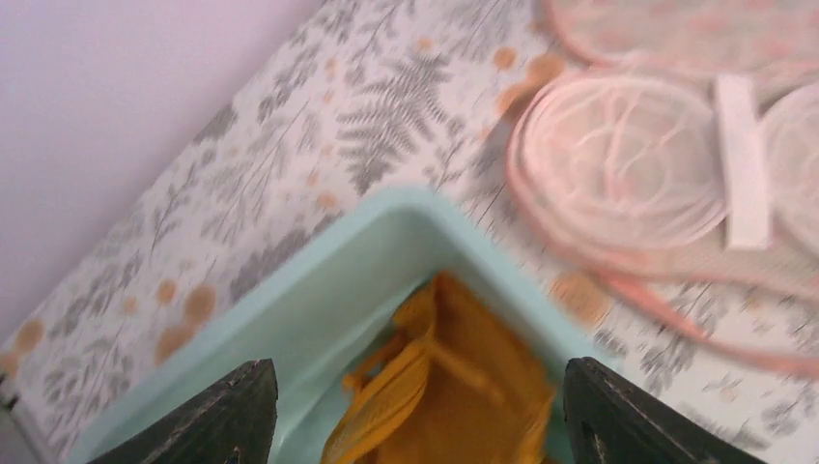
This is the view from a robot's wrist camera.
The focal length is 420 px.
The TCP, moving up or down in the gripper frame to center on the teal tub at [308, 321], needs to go 6.8 centimetres down.
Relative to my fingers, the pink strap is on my right.
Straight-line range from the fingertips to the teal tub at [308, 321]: 14.3 centimetres.
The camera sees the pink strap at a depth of 26.0 centimetres.
